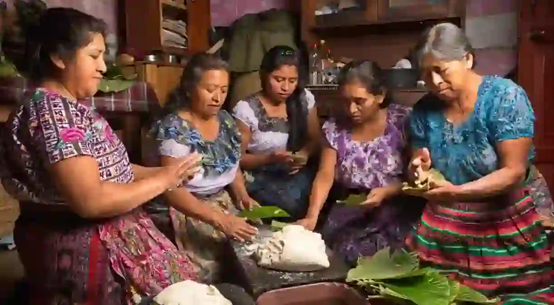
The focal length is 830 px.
Input: Let me know the depth of the woman with long black hair at pixel x=279, y=133. Measure in meters. No need to be exact.
Output: Around 3.8 m.
Input: What depth does the camera see the woman in blue floral blouse at pixel x=215, y=165 at in meters? No need to be exact.
Output: Around 3.3 m.
Input: How far away from the viewer does pixel x=525, y=47 sit in meters? No need to be exact.
Output: Around 3.9 m.
Input: Is the woman in purple floral blouse at pixel x=363, y=167 or pixel x=133, y=261 the nearer one?
Output: Pixel x=133, y=261.
Input: How far does the camera sit from pixel x=66, y=153 in meters? No need to be exact.
Output: Around 2.5 m.
Input: What depth does the camera see pixel x=249, y=167 at in meters? No need to be exact.
Output: Around 3.7 m.
